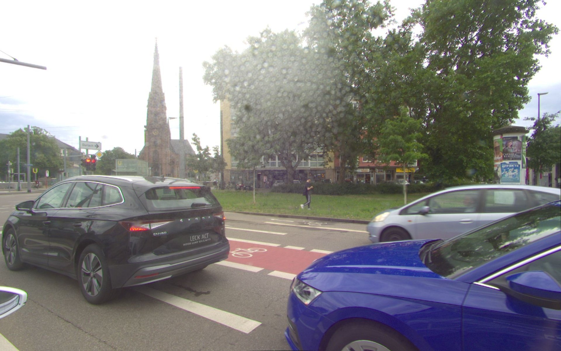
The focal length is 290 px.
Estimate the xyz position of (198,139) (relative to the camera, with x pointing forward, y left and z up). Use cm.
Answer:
(2864, 818, 394)

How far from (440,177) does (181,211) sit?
2555 cm

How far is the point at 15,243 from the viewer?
16.2 ft

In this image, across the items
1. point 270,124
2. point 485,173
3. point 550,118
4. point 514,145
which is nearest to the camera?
point 514,145

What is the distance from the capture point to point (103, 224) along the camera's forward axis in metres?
3.59

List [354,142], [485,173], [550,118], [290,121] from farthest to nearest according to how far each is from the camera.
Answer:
[354,142] → [290,121] → [485,173] → [550,118]

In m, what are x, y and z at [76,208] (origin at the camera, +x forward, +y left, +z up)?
(4.03, 2.87, -0.37)

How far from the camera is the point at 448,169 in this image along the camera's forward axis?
26.6 metres

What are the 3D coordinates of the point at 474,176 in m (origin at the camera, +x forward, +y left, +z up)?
(21.66, -14.62, 0.31)

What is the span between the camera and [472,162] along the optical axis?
74.1ft

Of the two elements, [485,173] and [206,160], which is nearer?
[485,173]

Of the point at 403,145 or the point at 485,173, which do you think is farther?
the point at 485,173

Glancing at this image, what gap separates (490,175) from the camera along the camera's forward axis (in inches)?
871

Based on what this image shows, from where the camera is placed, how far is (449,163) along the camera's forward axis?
2467 centimetres

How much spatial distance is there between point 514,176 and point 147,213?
17791 mm

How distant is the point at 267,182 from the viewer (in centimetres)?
4992

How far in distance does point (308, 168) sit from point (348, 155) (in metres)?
19.6

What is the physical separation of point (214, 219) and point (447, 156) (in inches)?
984

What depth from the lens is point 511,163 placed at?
14880 millimetres

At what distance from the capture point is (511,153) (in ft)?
48.7

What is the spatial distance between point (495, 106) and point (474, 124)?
4874mm

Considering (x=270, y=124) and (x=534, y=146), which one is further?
(x=270, y=124)

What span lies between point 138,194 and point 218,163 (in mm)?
34066
